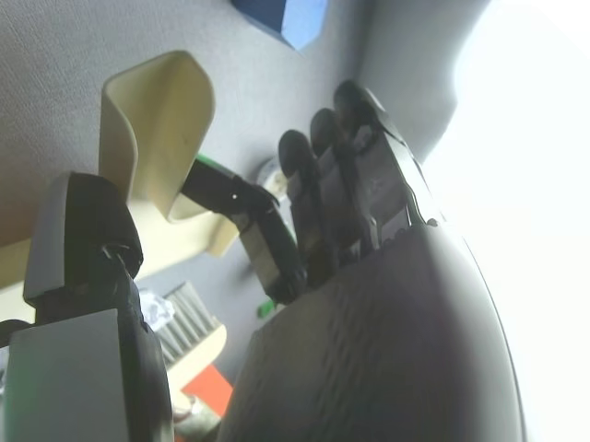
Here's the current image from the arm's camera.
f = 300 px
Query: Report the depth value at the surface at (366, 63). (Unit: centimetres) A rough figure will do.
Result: 28
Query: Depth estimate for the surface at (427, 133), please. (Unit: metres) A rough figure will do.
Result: 0.28
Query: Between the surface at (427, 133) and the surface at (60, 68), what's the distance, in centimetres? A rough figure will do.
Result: 27
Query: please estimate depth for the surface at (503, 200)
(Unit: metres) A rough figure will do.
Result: 0.30
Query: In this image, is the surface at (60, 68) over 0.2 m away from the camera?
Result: No
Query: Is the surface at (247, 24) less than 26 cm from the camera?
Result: Yes
